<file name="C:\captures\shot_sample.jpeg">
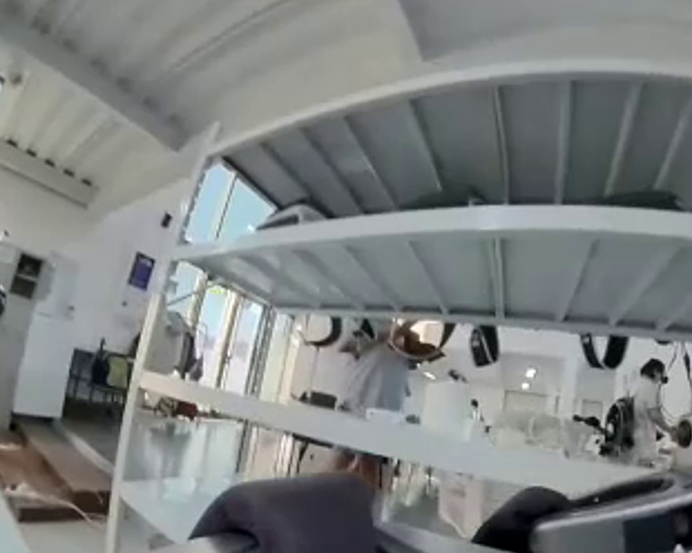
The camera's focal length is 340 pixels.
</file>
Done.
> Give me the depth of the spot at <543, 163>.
101 centimetres
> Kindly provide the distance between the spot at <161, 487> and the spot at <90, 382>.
298 centimetres
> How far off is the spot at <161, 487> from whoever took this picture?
88 centimetres
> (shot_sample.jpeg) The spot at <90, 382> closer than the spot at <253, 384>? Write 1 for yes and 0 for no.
0
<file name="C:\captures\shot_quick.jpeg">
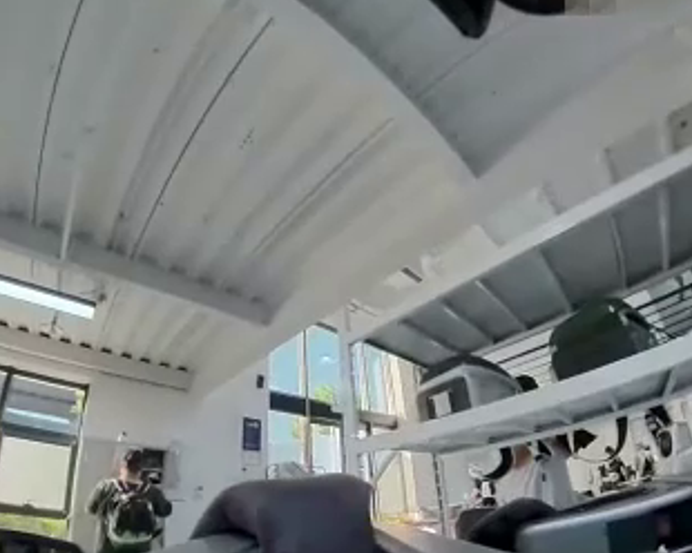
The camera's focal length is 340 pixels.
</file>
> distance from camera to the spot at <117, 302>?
265 centimetres
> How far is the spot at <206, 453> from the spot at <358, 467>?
340 centimetres
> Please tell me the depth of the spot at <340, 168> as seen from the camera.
194 centimetres
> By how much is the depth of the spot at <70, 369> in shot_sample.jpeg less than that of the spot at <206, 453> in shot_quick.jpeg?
68 centimetres
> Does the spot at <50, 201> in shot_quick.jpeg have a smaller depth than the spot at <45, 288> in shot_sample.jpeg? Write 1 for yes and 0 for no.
1
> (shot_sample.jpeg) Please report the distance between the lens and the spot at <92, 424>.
290 centimetres
